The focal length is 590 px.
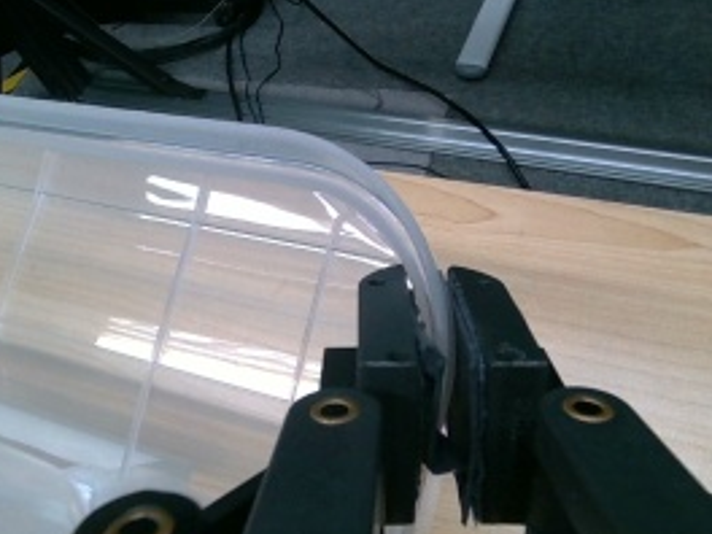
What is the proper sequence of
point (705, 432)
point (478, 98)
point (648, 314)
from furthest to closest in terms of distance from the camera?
point (478, 98)
point (648, 314)
point (705, 432)

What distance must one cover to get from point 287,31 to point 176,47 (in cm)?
27.5

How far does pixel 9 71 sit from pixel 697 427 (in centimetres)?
174.7

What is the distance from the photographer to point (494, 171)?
3.733ft

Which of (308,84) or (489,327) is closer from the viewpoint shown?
(489,327)

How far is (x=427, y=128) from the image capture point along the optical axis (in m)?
1.23

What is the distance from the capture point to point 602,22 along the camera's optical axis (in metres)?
1.30

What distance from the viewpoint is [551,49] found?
1.28 meters

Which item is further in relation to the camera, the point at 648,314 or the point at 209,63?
the point at 209,63

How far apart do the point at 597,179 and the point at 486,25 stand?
471 mm

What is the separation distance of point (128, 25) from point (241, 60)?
327mm

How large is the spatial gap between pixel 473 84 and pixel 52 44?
3.200 ft

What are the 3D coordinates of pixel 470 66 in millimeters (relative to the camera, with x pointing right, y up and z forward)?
(248, 432, 1254)

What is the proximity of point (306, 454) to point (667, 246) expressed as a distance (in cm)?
25.3

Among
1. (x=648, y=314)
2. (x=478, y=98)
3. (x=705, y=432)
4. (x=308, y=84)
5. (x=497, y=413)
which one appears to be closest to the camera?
(x=497, y=413)

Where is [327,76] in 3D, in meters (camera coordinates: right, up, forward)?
(-0.064, 0.444, 1.375)

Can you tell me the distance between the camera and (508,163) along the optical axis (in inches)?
44.70

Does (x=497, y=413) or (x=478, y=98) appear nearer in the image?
(x=497, y=413)

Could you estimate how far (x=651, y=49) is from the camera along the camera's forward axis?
1229 millimetres

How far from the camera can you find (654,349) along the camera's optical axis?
0.785 ft

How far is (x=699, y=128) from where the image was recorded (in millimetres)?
1103

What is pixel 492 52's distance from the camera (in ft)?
4.17

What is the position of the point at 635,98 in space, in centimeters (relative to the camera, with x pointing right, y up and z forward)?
(56.9, 34.3, 116.9)
